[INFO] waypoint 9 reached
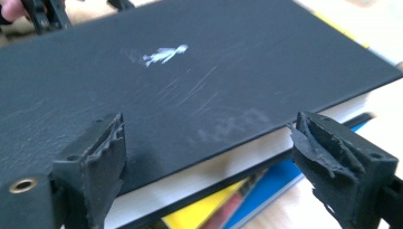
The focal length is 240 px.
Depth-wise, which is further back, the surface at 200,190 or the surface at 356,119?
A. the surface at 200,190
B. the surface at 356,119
B.

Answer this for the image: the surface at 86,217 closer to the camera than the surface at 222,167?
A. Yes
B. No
A.

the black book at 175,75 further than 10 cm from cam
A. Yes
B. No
A.

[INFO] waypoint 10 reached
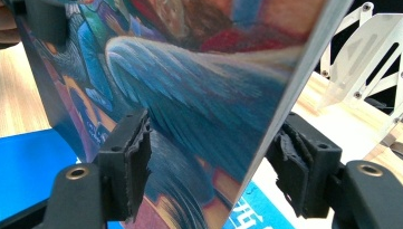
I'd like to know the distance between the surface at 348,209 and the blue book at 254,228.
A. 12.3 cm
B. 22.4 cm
A.

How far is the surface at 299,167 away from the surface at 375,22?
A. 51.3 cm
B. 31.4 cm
B.

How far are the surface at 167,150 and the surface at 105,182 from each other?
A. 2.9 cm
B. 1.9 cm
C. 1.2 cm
A.

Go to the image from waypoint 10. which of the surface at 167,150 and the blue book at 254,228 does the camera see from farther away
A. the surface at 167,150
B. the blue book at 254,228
B.

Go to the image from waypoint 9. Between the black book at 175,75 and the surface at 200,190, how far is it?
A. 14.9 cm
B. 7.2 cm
B.

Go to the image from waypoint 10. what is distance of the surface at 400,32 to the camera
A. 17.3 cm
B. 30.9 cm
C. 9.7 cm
B.

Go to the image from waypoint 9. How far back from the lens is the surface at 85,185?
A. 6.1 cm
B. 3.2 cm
A.

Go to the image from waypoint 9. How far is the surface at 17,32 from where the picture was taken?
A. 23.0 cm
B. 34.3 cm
B.

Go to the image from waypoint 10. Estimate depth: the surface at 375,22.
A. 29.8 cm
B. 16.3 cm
A.

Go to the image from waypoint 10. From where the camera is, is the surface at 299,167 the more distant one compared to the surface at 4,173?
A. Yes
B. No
B.

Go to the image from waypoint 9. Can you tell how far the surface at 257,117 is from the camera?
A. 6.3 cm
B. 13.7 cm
B.

